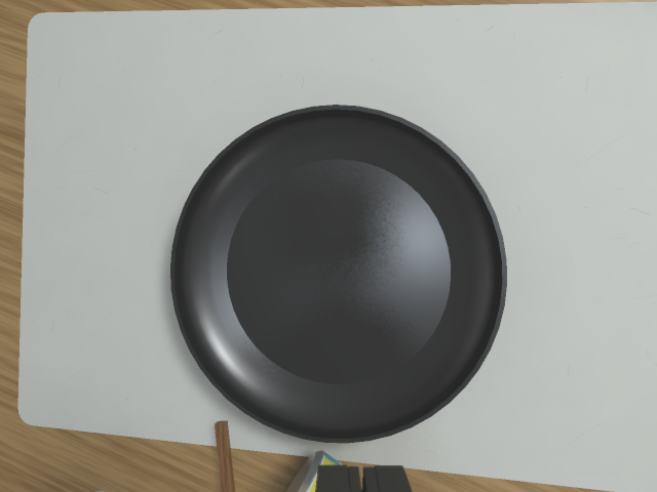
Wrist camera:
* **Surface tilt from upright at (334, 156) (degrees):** 73
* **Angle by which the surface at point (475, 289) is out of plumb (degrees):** 62
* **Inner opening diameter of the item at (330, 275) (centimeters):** 24.4
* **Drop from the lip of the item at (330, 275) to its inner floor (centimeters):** 2.7
